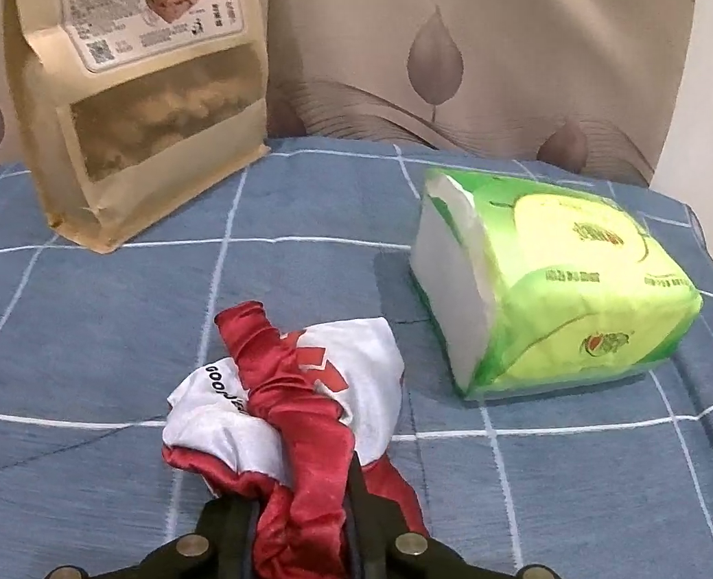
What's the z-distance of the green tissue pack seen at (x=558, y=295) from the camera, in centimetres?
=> 14.5
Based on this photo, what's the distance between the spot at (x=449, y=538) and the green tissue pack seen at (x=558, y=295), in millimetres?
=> 96
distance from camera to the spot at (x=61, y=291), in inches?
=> 7.6
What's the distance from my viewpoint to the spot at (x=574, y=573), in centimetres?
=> 11.9
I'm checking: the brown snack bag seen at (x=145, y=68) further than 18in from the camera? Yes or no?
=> No.
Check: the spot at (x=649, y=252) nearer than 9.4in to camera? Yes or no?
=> Yes.
